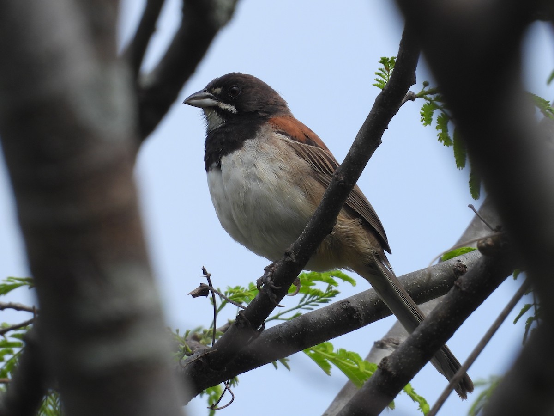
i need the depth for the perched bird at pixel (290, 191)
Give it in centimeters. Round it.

Around 38 cm

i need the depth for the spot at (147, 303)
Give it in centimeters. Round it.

Around 19 cm

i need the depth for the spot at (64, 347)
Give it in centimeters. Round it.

Around 19 cm

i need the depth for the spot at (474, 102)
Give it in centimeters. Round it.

Around 18 cm

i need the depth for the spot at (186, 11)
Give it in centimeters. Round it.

Around 26 cm

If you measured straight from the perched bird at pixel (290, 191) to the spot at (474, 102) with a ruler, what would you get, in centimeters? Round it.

Around 20 cm

